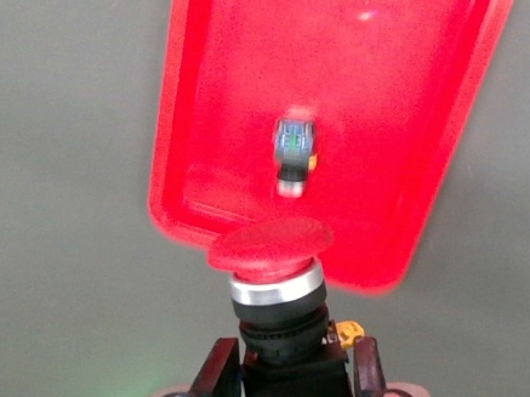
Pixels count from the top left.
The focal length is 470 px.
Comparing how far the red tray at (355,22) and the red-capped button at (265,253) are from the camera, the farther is the red tray.
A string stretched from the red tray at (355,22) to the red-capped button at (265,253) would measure 12.5 inches.
